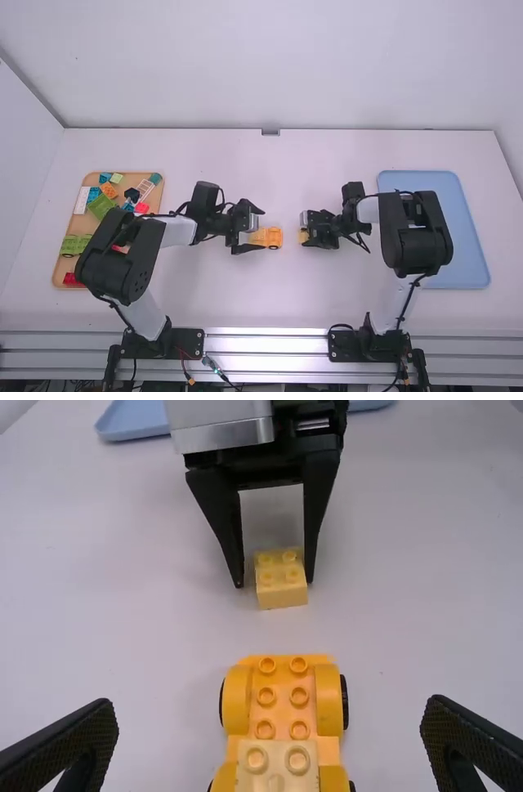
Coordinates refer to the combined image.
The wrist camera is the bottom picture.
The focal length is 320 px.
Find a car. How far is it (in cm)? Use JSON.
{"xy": [283, 712], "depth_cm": 15.1}
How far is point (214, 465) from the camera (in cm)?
18.2
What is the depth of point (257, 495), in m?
0.30
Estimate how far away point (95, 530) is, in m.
0.29
